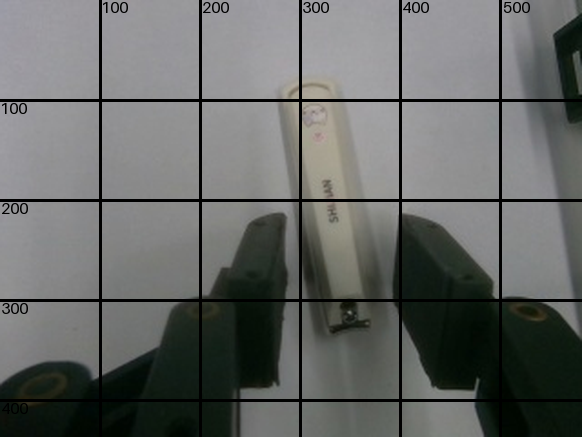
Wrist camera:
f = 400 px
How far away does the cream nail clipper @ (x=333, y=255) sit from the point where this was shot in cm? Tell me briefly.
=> Roughly 9.8 centimetres from the viewpoint.
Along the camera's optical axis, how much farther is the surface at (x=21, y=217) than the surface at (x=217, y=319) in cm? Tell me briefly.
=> The surface at (x=21, y=217) is 5.2 centimetres farther back.
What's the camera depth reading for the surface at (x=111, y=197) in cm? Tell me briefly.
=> I'd say 11.5 centimetres.
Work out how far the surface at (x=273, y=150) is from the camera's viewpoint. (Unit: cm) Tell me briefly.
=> 11.5 centimetres.
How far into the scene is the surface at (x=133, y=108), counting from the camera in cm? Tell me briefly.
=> Looks like 11.7 centimetres.
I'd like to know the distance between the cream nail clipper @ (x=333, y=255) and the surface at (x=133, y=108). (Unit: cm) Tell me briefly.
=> 7.3 centimetres or so.
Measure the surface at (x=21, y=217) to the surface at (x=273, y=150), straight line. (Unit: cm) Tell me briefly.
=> approx 7.5 centimetres
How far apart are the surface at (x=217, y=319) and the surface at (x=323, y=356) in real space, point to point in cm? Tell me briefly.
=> That's roughly 5.7 centimetres.
